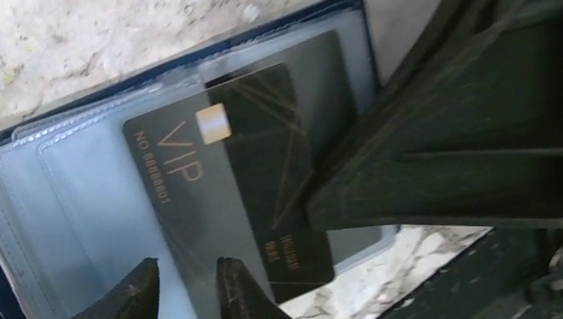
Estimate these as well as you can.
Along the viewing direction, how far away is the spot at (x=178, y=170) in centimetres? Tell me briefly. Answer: About 16.1 cm from the camera.
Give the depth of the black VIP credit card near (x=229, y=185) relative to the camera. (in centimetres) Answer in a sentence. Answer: The depth is 17.1 cm.
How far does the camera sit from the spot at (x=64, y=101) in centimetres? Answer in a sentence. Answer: It's roughly 14.8 cm from the lens.
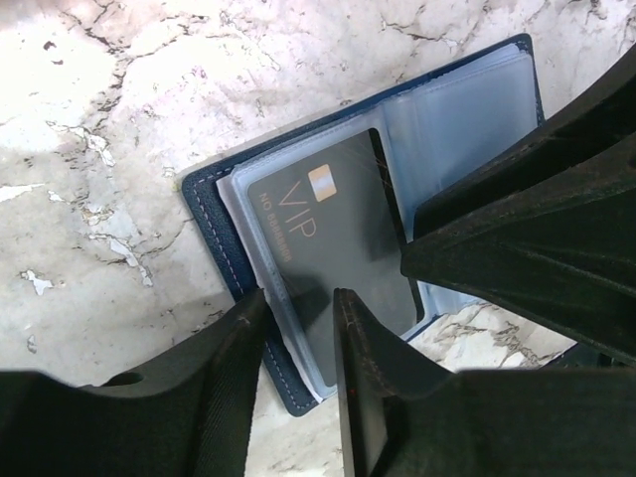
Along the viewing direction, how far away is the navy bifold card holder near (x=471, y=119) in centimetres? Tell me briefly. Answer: About 16.8 cm from the camera.
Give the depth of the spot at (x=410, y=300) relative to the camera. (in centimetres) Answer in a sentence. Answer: The depth is 17.9 cm.
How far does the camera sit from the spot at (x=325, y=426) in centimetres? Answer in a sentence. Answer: It's roughly 18.5 cm from the lens.
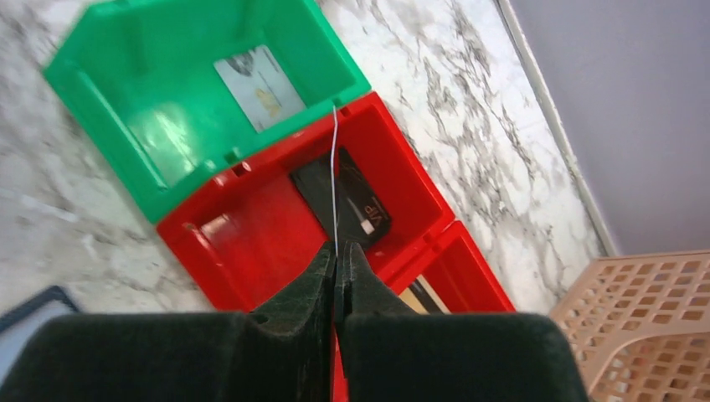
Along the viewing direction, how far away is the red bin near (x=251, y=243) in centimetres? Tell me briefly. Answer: About 29.1 cm from the camera.
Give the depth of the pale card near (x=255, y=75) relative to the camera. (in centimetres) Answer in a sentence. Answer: The depth is 32.2 cm.
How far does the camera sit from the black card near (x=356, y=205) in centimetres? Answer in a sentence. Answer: It's roughly 32.7 cm from the lens.
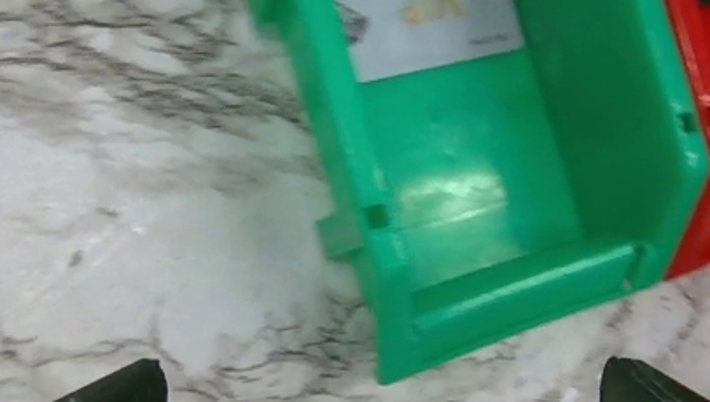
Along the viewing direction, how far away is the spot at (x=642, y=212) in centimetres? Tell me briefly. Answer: About 27.1 cm from the camera.
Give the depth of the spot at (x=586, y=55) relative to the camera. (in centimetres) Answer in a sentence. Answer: The depth is 28.3 cm.
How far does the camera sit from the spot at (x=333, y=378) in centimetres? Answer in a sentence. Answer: It's roughly 28.8 cm from the lens.
